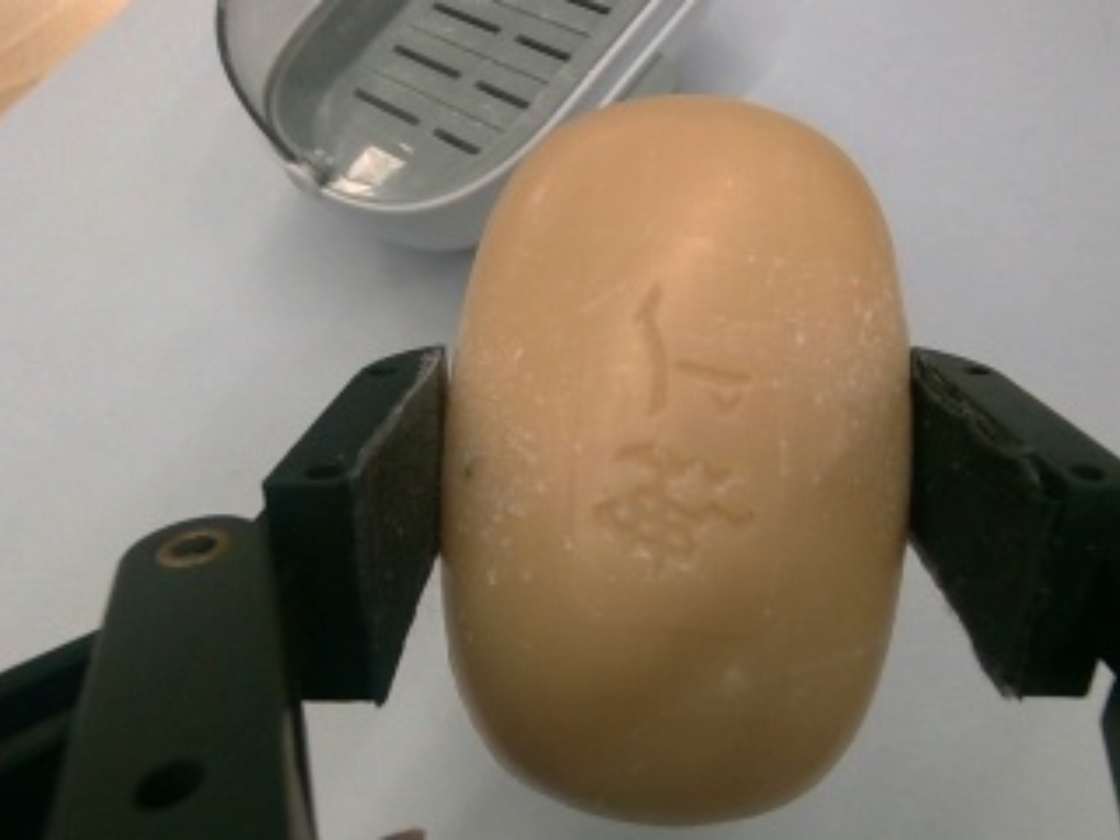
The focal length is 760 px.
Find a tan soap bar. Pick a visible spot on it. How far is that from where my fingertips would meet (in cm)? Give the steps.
Where the fingertips would meet: at (656, 387), depth ≈ 10.8 cm
Tan soap bar: at (677, 474), depth ≈ 8.3 cm
Ahead = object depth - fingertip depth = 8.3 - 10.8 = -2.5 cm
Right of the fingertips ≈ 0.1 cm
Down from the fingertips ≈ 1.1 cm
Straight-line distance = √(ahead² + right² + down²) = √((-2.5)² + 0.1² + 1.1²) = 2.7 cm
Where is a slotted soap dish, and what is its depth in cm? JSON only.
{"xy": [404, 96], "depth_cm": 18.4}
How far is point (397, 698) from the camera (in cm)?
19.1
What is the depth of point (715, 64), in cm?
23.1
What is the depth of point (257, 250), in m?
0.22
